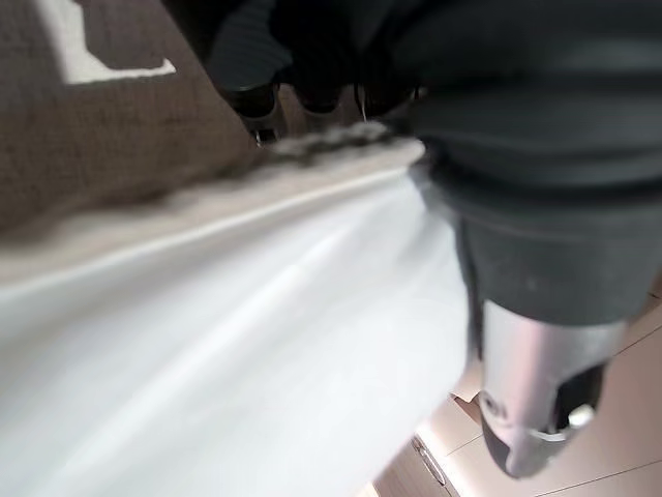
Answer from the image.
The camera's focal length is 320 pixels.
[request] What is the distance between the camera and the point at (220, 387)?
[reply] about 3.6 inches
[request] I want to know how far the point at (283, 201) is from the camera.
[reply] about 3.1 inches
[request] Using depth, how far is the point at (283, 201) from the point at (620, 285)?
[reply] about 3.3 inches
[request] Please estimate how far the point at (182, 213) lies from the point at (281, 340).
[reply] about 1.8 inches
